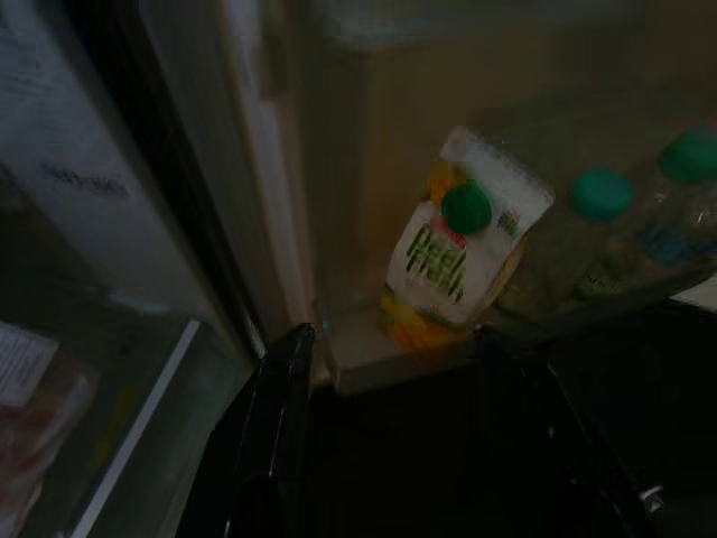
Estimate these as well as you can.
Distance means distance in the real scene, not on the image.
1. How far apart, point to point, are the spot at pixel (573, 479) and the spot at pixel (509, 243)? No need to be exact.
~14 centimeters
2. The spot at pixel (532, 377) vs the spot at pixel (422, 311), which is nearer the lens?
the spot at pixel (532, 377)
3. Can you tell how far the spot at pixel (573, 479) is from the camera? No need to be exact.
~8 centimeters
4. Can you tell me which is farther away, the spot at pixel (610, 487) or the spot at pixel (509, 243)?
the spot at pixel (509, 243)
